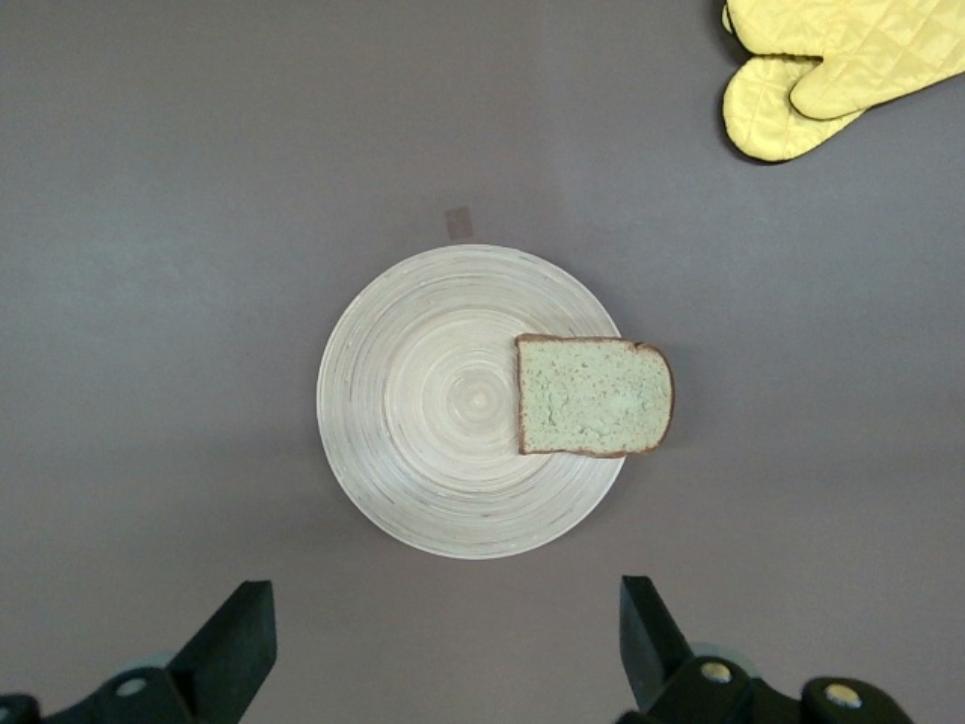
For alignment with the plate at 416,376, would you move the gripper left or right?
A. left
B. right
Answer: A
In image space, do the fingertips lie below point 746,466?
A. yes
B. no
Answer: A
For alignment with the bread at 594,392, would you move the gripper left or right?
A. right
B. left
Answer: A
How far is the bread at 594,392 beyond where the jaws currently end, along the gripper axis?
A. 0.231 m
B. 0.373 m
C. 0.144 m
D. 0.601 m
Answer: B
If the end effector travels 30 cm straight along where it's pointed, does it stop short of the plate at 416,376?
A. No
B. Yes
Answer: B
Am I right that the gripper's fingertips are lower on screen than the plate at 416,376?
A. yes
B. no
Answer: A
